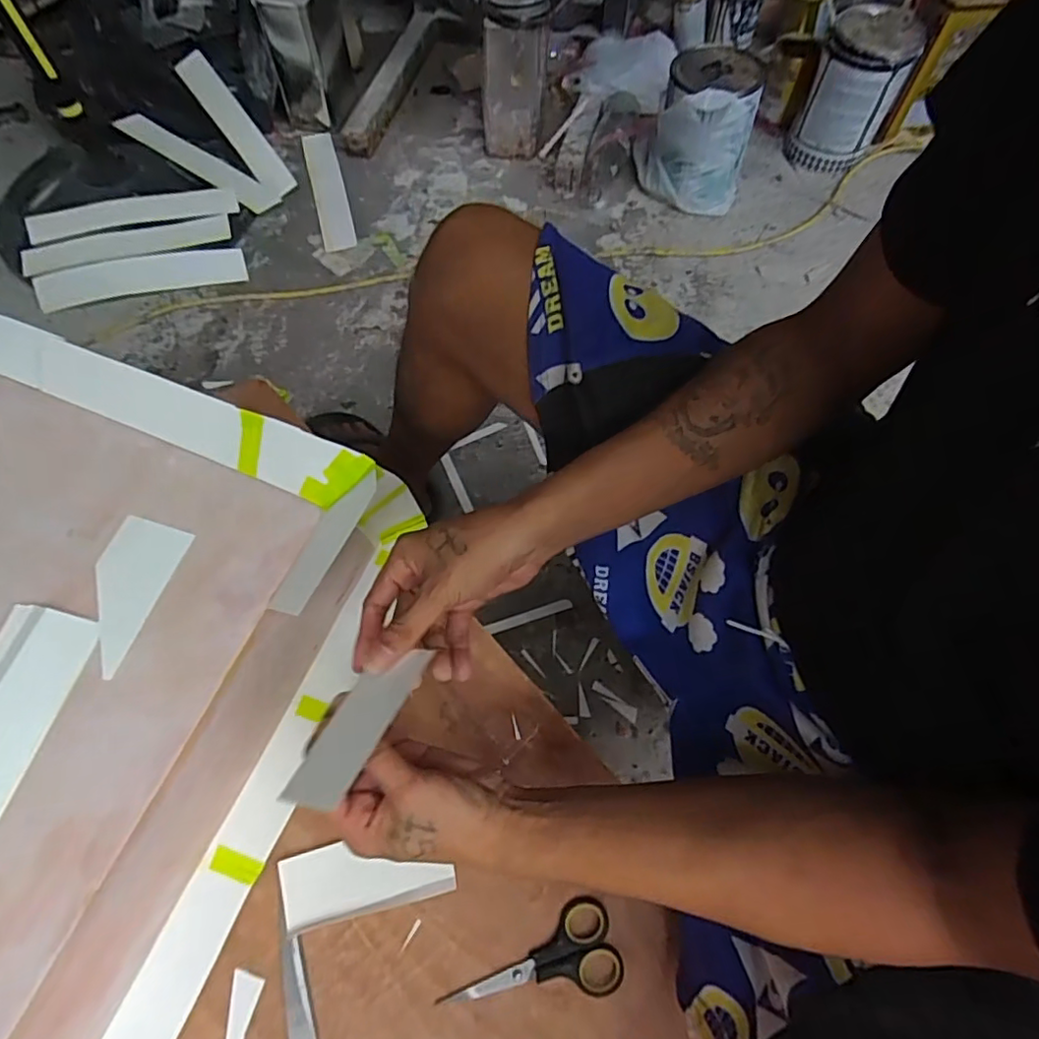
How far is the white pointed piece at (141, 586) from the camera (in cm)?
43.0
